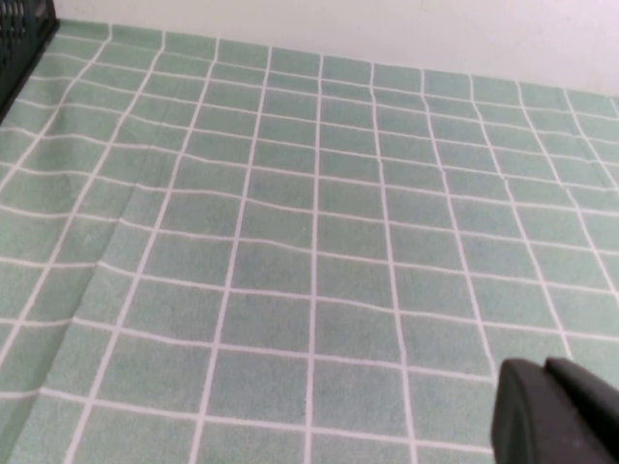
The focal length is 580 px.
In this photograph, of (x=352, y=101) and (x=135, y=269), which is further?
(x=352, y=101)

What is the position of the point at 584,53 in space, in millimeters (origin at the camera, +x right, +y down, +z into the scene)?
(312, -204, 649)

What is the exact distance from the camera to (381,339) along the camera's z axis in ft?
1.15

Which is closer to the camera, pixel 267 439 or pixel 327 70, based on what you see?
pixel 267 439

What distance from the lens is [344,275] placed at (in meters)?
0.39

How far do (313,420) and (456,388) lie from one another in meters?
0.09

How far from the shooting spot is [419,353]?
347mm

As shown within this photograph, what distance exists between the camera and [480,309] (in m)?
0.38

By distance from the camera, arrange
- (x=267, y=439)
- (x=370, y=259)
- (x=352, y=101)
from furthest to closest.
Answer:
(x=352, y=101) → (x=370, y=259) → (x=267, y=439)

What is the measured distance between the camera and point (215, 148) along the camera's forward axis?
46.7cm

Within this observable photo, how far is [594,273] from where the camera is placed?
1.410 feet

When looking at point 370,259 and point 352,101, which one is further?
point 352,101

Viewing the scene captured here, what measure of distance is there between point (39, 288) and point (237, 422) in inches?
5.46

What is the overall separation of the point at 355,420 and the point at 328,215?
0.17m

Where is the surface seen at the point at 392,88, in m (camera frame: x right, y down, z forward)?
(0.092, -0.153, 0.597)

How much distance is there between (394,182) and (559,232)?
13.4 centimetres

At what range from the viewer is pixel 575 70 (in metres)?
0.66

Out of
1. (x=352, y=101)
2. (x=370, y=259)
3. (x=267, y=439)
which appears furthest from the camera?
(x=352, y=101)

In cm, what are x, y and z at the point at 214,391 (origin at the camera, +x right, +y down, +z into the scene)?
(-4.5, 7.9, 30.4)

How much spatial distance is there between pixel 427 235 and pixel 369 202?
0.168ft

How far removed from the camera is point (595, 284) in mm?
421

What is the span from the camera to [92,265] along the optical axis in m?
0.35

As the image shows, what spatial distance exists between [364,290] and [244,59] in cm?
31.7
